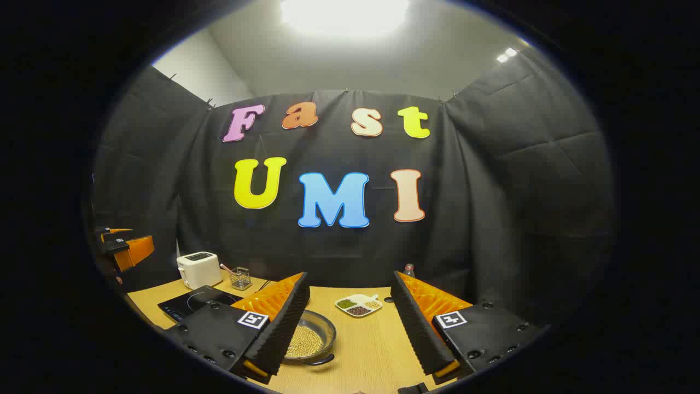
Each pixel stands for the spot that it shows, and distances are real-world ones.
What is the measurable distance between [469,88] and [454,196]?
81.1 centimetres

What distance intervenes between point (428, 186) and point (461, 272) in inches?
22.10

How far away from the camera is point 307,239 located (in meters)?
0.849

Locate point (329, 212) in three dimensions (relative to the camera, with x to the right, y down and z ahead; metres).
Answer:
(-0.108, 0.065, 0.867)

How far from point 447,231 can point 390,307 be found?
1.665 ft

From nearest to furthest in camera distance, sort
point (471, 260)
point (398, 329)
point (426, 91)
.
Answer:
point (398, 329)
point (471, 260)
point (426, 91)

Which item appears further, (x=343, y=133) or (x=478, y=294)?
(x=343, y=133)

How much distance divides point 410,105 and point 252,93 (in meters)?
2.446

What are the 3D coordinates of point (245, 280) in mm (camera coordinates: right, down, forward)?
(-494, 425, 637)

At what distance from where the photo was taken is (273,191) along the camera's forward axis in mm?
872

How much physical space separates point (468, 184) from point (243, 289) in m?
1.248

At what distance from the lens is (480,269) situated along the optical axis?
23.08 inches

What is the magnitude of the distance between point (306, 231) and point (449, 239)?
2.415 ft

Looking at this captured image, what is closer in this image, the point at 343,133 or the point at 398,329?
the point at 398,329

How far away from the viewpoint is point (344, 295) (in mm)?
688

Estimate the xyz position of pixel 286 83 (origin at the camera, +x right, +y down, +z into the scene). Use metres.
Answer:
(-0.936, -1.938, 1.889)

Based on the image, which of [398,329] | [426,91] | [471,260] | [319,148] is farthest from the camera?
[426,91]

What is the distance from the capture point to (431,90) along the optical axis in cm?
186.4

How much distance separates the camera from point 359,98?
101.6 centimetres

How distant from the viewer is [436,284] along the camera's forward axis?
0.763 metres

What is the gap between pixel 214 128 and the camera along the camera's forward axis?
3.004 feet

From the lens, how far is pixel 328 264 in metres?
0.833

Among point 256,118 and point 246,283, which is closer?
point 246,283
